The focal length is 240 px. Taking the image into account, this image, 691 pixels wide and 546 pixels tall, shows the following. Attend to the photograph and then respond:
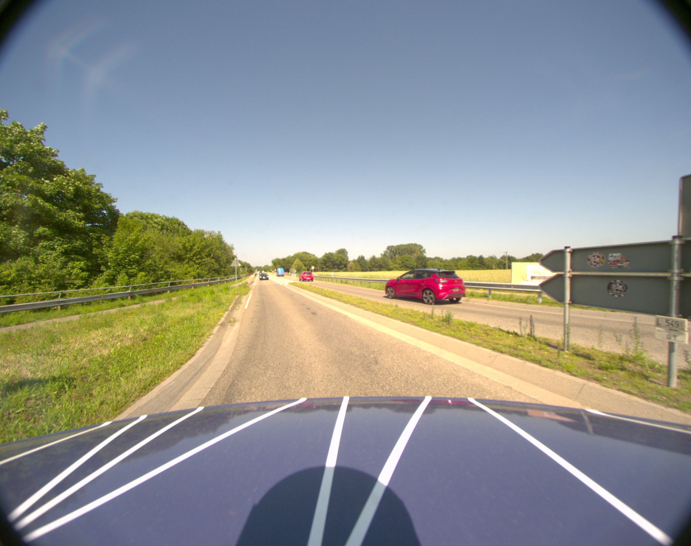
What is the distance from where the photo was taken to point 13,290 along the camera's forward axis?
11.5 meters

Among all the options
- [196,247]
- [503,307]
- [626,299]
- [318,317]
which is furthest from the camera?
[196,247]

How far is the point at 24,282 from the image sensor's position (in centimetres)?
1275

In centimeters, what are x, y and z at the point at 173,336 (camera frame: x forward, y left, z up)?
(606, 434, -151)

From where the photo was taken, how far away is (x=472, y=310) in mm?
9548

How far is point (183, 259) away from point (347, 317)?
28704mm

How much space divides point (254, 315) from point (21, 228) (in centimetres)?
1679

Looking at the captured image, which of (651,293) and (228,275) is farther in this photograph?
(228,275)

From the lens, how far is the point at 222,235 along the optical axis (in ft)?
163

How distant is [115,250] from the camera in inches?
678

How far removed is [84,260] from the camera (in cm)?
1576

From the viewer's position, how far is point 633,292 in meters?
2.86

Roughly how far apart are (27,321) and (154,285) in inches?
363

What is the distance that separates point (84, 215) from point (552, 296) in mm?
26037

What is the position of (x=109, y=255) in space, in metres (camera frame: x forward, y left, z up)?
(16.76, 16.37, 1.44)

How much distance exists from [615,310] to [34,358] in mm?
8904

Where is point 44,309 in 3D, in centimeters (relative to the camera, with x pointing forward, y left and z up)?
(1108, 1380, -153)

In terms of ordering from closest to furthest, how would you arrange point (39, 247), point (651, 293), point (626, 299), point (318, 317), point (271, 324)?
point (651, 293) → point (626, 299) → point (271, 324) → point (318, 317) → point (39, 247)

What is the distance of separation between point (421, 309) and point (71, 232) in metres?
23.2

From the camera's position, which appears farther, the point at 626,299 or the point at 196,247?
the point at 196,247

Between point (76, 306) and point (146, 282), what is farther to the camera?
point (146, 282)

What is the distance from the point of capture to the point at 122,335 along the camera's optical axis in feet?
19.1

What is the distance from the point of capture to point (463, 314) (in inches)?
346
